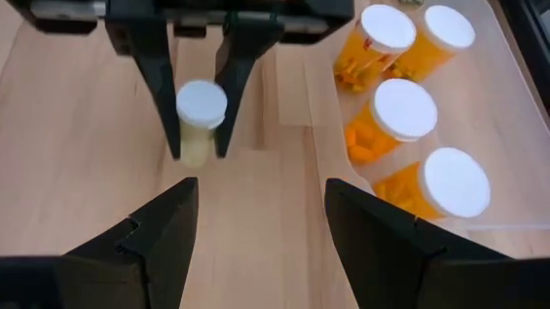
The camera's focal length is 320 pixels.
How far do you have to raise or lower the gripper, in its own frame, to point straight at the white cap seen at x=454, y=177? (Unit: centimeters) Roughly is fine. Down by 4 centimeters.
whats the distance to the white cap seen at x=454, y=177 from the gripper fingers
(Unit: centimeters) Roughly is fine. 15 centimeters.
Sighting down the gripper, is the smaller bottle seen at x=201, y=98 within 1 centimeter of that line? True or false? False.
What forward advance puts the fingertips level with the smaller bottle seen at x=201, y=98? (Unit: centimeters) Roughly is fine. 6 centimeters.
